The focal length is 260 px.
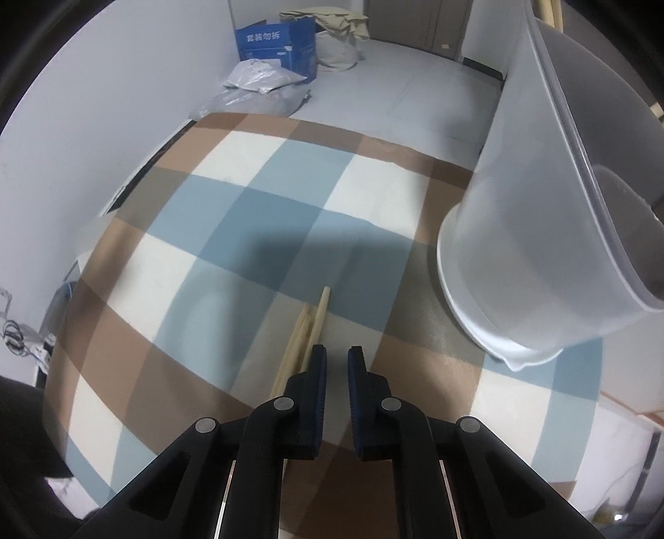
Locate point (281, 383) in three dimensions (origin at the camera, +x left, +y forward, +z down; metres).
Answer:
(0.026, 0.111, 0.045)

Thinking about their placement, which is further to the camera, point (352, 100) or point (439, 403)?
point (352, 100)

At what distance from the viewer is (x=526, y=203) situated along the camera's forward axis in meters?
0.060

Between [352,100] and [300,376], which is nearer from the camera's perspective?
[300,376]

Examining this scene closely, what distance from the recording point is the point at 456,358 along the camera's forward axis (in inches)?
4.68

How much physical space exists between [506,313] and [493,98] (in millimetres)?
1699

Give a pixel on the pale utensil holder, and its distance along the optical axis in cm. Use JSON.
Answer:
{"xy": [518, 231], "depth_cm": 6.7}

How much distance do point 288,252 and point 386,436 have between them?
107 mm

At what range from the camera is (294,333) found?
0.121 metres

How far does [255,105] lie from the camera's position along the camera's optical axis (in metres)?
0.681

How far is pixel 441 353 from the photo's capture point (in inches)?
4.73

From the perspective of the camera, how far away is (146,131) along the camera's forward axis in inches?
23.07

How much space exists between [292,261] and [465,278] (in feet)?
0.294

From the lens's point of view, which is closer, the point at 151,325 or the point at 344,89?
the point at 151,325

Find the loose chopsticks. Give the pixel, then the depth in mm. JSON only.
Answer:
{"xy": [309, 327], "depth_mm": 123}

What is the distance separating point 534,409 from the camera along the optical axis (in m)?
0.105

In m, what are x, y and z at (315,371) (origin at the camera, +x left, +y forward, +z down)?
(0.008, 0.091, 0.032)

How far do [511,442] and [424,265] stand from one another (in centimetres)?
11.9

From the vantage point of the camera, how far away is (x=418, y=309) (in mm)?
128
